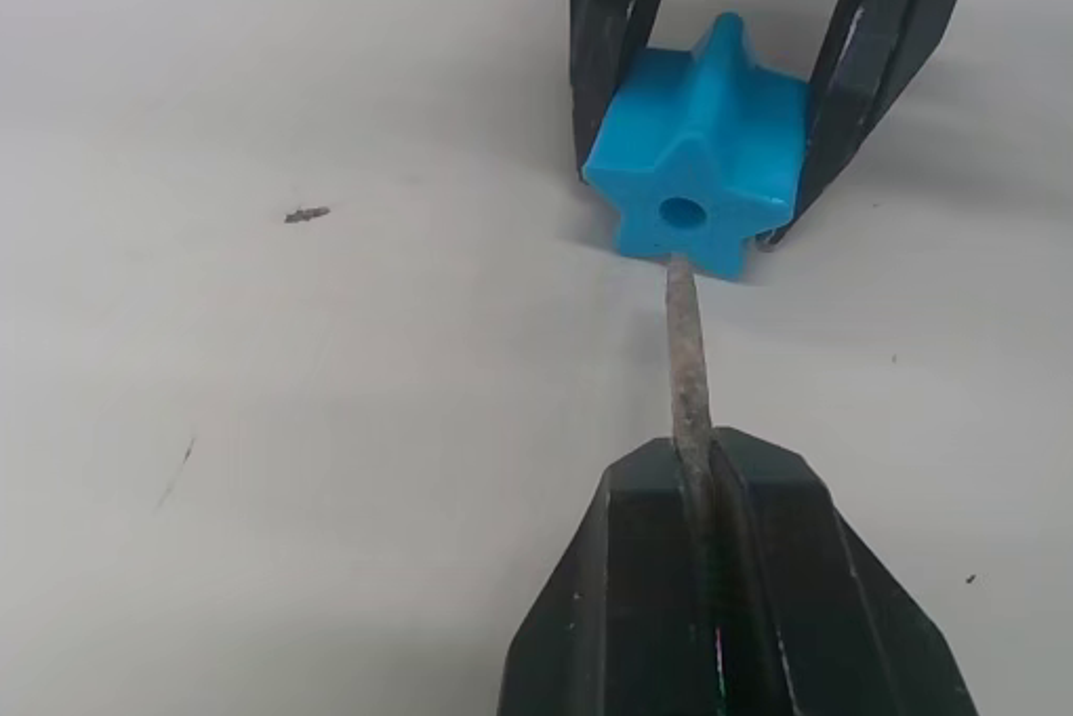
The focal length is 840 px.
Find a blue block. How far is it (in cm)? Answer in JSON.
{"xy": [701, 140], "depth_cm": 12.3}
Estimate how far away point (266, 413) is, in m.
0.12
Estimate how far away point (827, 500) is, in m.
0.07
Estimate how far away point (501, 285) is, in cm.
13.9
